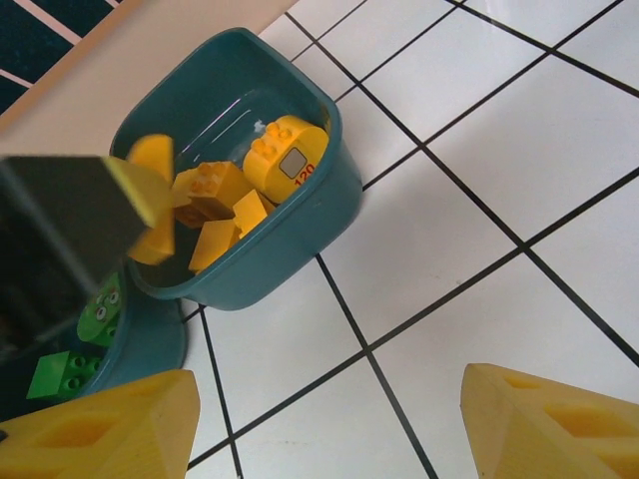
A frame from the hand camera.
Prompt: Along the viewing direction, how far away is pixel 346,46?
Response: 36.4 cm

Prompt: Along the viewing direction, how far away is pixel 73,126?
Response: 45.6 cm

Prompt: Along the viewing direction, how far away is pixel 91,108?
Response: 45.1 cm

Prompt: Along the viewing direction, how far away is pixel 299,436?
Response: 21.7 cm

